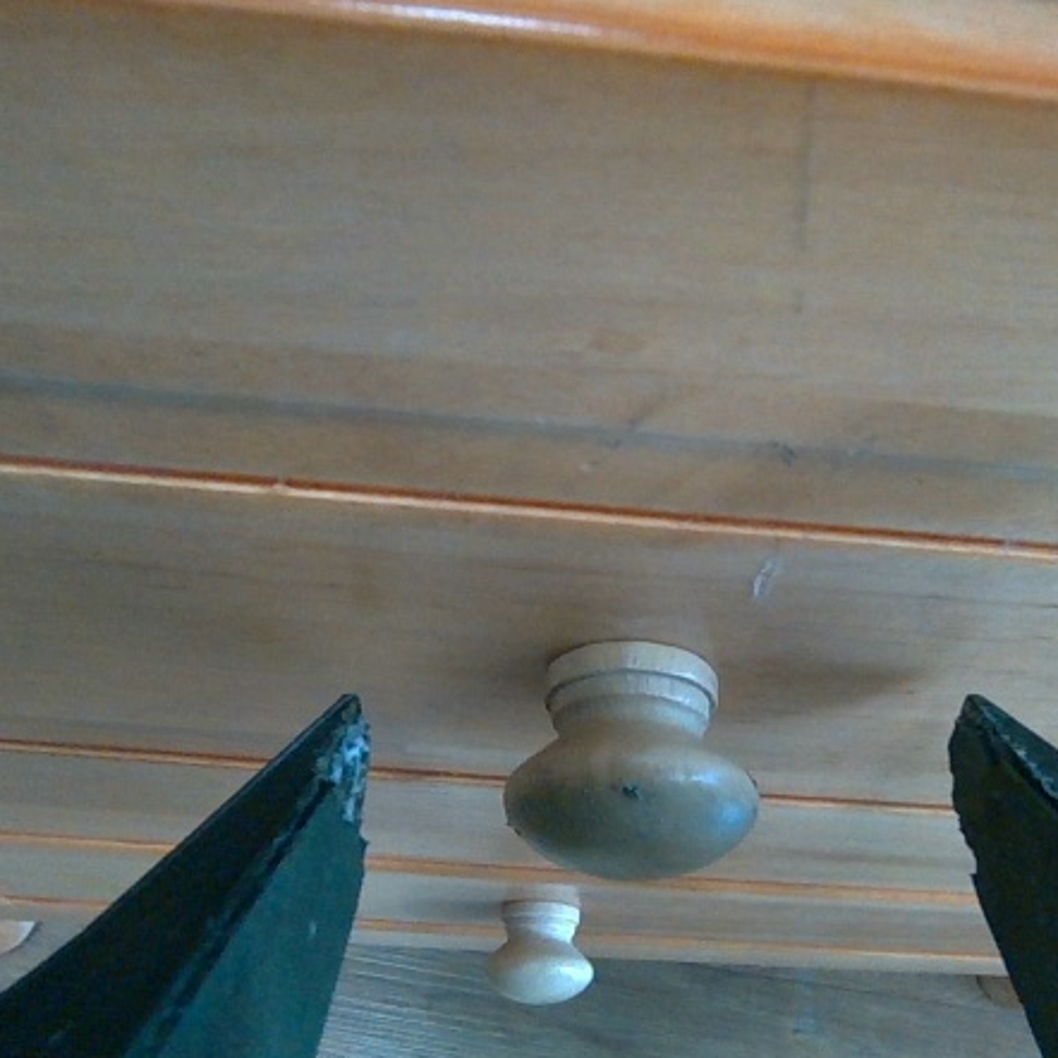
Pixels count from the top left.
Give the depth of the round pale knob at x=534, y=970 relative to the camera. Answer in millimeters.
around 212 millimetres
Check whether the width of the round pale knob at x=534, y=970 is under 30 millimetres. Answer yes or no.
yes
